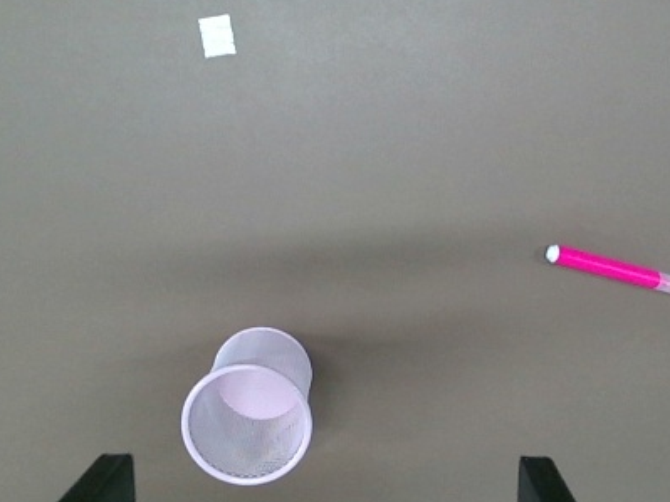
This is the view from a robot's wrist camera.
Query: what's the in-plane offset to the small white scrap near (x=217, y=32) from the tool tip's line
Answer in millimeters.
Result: 107 mm left, then 180 mm up
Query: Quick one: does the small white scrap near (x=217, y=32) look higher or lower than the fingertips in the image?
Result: higher
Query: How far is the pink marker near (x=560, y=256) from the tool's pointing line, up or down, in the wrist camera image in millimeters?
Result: 6 mm up
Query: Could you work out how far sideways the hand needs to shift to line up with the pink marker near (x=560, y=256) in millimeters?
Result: 164 mm right
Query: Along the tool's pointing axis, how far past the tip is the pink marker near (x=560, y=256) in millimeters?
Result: 366 mm
